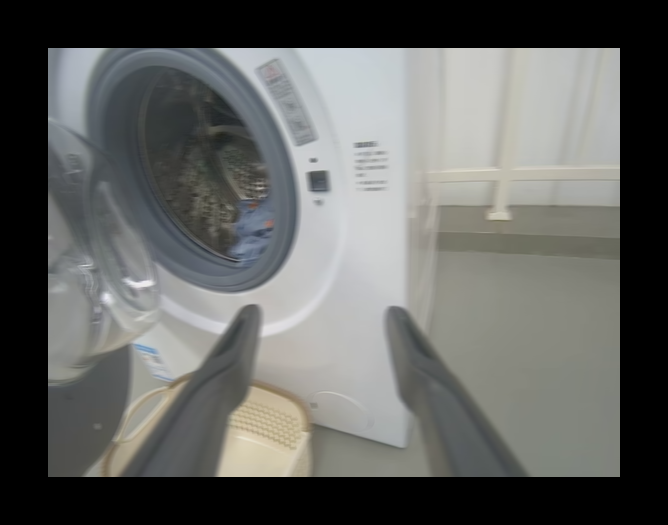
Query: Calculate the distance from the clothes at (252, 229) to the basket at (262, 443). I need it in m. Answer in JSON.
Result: {"estimate_m": 0.374}
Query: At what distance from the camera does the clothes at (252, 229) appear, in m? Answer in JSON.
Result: {"estimate_m": 0.522}
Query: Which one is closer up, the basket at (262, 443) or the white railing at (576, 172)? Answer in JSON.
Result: {"estimate": "basket"}
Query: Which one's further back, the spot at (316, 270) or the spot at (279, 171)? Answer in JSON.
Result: {"estimate": "spot at (316, 270)"}
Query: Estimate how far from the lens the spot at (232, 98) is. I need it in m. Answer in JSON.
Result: {"estimate_m": 0.306}
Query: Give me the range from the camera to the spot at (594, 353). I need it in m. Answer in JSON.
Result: {"estimate_m": 0.631}
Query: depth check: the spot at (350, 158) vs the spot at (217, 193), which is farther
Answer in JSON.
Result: {"estimate": "spot at (217, 193)"}
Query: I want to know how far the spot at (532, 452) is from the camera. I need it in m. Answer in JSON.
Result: {"estimate_m": 0.482}
